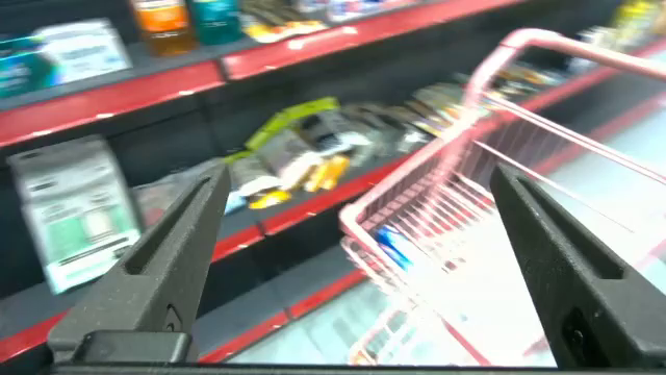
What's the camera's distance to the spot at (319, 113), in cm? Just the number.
101.7

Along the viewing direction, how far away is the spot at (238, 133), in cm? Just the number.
102.7

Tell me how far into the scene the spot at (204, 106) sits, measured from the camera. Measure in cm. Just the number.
92.2

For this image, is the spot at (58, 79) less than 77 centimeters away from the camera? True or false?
True.

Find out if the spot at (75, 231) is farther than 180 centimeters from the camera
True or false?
False.

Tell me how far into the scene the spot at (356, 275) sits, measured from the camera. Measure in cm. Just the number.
121.7

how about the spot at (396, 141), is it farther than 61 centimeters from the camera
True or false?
True.

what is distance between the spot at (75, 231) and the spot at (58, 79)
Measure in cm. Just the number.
40.4

